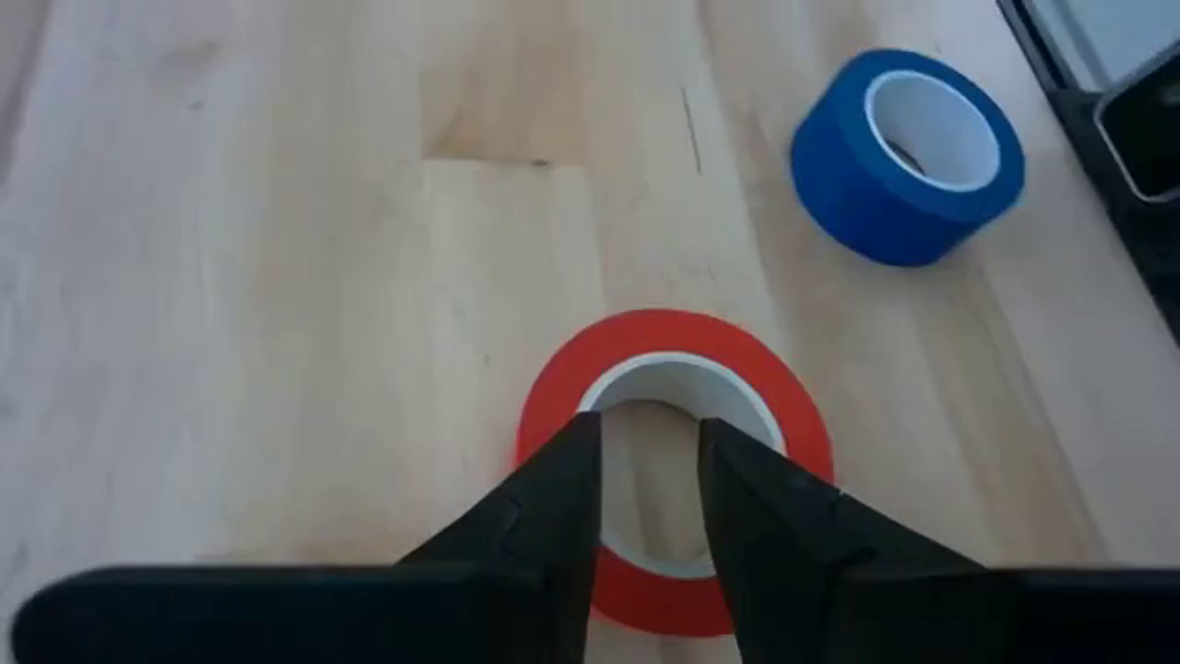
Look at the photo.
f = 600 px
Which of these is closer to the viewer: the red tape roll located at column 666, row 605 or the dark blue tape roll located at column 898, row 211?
That's the red tape roll.
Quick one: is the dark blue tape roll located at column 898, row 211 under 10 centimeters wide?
Yes
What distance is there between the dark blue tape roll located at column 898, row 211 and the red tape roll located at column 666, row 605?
It's about 11.7 centimeters.
